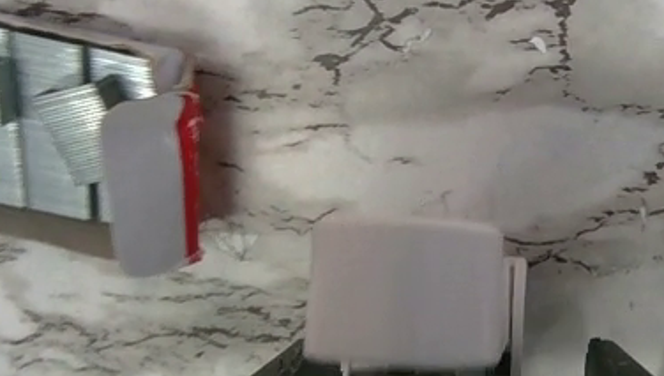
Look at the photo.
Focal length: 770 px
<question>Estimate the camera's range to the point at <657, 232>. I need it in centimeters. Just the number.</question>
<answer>13.7</answer>
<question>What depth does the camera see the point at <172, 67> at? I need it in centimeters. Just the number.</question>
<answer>14.2</answer>
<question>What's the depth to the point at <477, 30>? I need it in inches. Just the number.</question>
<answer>5.2</answer>
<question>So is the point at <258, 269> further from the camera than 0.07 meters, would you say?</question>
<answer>Yes.</answer>
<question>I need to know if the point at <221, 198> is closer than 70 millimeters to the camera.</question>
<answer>No.</answer>
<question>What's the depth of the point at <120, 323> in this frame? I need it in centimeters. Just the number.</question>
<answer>17.7</answer>
